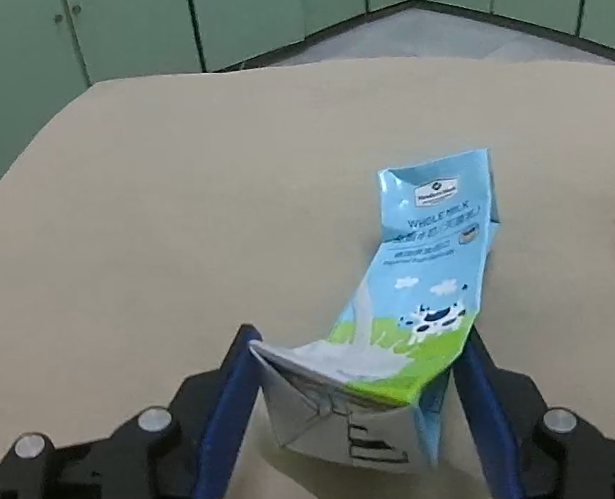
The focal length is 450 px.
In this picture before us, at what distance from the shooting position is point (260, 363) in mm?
110

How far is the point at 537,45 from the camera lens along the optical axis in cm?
168.6

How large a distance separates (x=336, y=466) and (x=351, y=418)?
4.2 centimetres

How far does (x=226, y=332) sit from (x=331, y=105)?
7.37 inches

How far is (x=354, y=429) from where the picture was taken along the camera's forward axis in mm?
99

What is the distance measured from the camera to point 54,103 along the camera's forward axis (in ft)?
3.848

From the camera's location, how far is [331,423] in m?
0.102

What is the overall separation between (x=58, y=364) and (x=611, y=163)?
1.015ft

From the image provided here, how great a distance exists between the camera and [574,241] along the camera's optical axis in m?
0.180

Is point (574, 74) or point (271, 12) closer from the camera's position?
point (574, 74)

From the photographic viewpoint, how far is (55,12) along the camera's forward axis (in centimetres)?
102.2

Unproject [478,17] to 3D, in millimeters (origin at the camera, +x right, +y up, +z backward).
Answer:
(861, 1204, -1955)

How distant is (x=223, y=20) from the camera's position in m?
1.456

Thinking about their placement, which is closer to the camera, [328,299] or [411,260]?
[411,260]

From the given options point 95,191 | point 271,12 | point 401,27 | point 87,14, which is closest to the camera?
point 95,191

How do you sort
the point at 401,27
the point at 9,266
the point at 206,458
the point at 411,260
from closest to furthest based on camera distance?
1. the point at 206,458
2. the point at 411,260
3. the point at 9,266
4. the point at 401,27

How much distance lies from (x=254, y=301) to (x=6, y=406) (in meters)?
0.126

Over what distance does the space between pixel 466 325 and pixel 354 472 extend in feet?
0.194

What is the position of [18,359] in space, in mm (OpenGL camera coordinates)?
(-137, -52, -172)

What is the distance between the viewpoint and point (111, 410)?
152 mm

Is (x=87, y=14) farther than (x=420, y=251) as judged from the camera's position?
Yes

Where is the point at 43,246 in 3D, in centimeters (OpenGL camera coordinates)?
(-15.5, 0.0, -22.8)

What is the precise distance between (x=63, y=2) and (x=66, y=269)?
1.249 m
